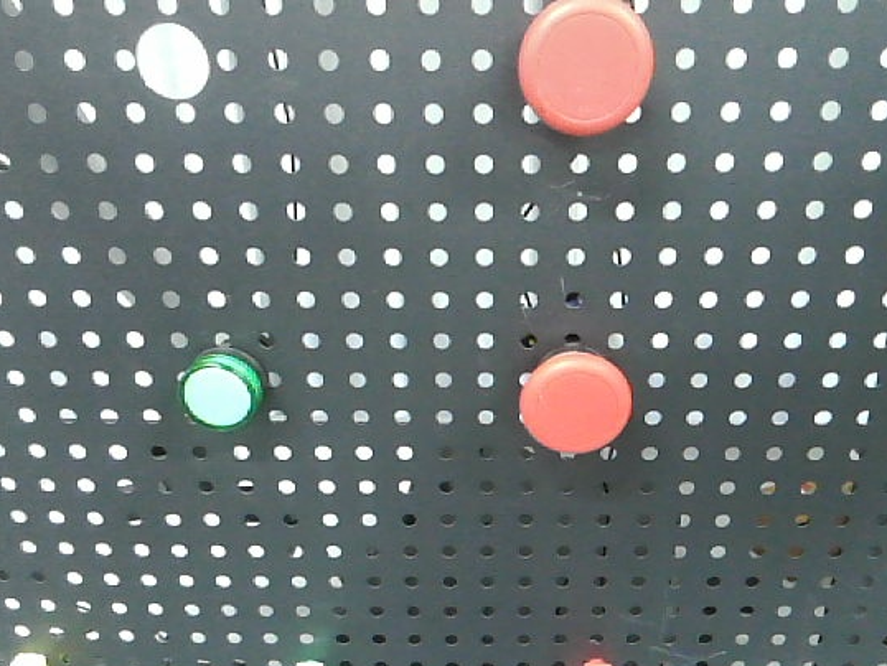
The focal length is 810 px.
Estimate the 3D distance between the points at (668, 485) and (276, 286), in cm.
16.6
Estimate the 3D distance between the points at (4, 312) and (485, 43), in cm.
19.5
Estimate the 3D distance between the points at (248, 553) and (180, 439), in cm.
5.7
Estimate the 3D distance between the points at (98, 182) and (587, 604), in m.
0.247
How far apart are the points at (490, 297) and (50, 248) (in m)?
0.153
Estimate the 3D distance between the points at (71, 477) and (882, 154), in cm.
32.1
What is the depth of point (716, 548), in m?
0.335
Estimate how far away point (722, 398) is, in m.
0.302
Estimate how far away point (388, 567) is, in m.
0.339
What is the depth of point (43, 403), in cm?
30.7
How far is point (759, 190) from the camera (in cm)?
27.2
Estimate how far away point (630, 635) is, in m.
0.356
